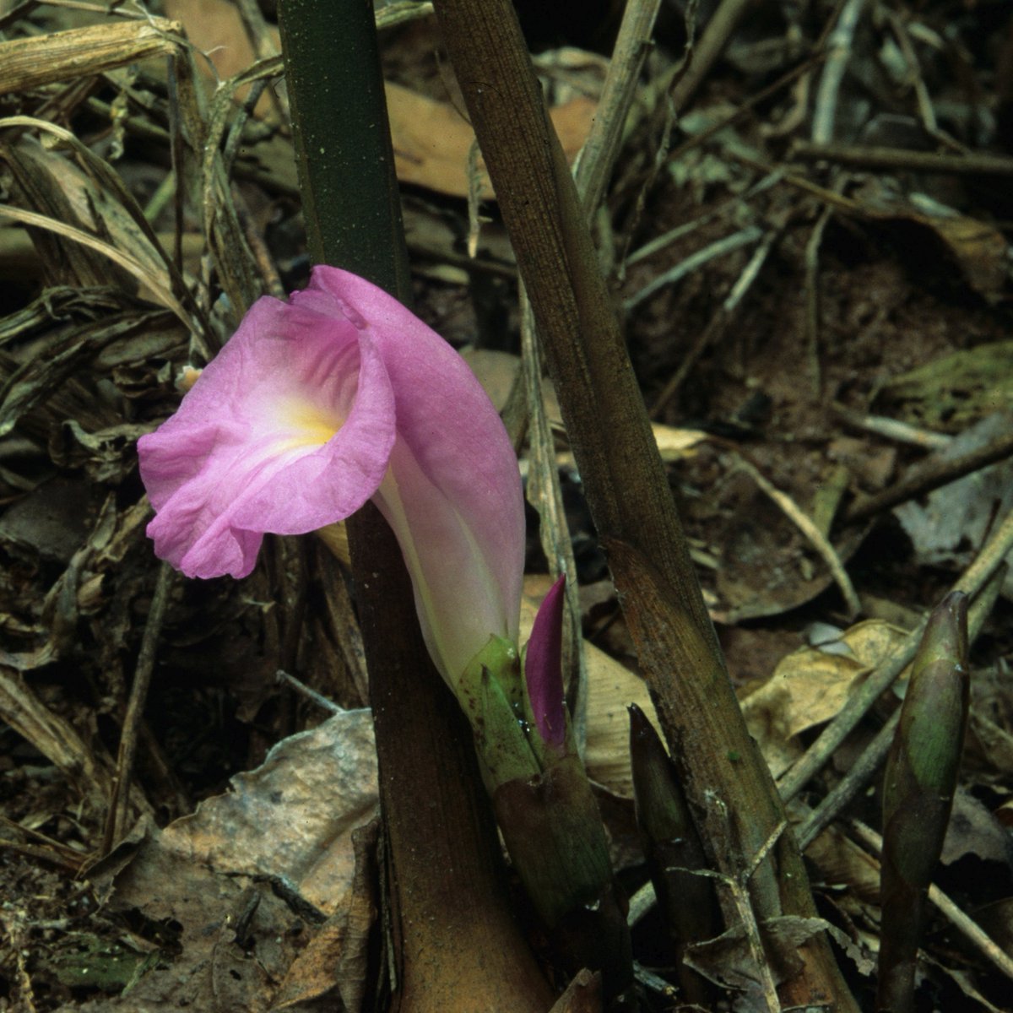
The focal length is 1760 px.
Input: Would you mind estimating how wide the dry brown leaf at (293, 811) is?
1: 3.6 cm 2: 5.4 cm 3: 8.2 cm
Output: 1: 3.6 cm
Input: Looking at the veined petal at (444, 479), how wide is it?
1: 4.3 cm 2: 0.5 cm 3: 2.1 cm 4: 1.0 cm
Output: 3: 2.1 cm
Input: What's farther from the viewpoint: the dry brown leaf at (293, 811) or the flower petal at (269, 439)?
1: the flower petal 2: the dry brown leaf
Output: 2: the dry brown leaf
